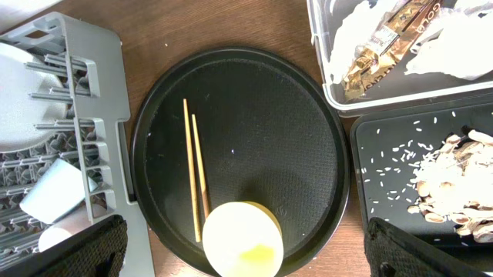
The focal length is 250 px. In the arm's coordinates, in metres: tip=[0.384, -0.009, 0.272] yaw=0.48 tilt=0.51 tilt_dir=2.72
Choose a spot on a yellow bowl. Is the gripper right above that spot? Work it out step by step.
Yellow bowl: at (242, 235)
Spot straight below the gripper: (309, 157)
Gap right in the image: about -0.090 m
Gap up in the image: about -0.115 m
Image right, in the arm's axes = (cos(yaw), sin(yaw)) = (cos(0.48), sin(0.48)) = (0.887, 0.462)
Image up, in the arm's axes = (-sin(yaw), cos(yaw)) = (-0.462, 0.887)
Move = gap right * image right + gap up * image up = -0.090 * (0.887, 0.462) + (-0.115) * (-0.462, 0.887) = (-0.027, -0.144) m
Target = tip + move = (0.384, -0.009) + (-0.027, -0.144) = (0.357, -0.153) m
Distance to move = sqrt((-0.027)^2 + (-0.144)^2) = 0.147 m
Lined up (within 0.02 m)? 0.147 >= 0.02, so no
